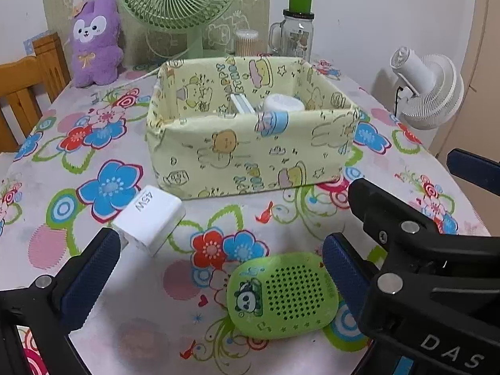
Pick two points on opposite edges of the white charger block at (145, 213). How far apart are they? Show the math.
True span ≈ 4.8 cm
Edge pixels: (130, 202), (171, 232)
Span in pixels = √((171 - 130)² + (232 - 202)²) = 51 px
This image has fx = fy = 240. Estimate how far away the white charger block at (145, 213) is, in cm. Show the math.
Distance from the camera = focal length · true span / span in pixels = 240 · 4.8 / 51 = 22.6 cm
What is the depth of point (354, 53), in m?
0.66
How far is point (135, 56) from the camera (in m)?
0.58
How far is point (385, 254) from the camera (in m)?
0.19
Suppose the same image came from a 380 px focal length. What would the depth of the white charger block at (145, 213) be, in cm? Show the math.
Distance from the camera = focal length · true span / span in pixels = 380 · 4.8 / 51 = 35.8 cm
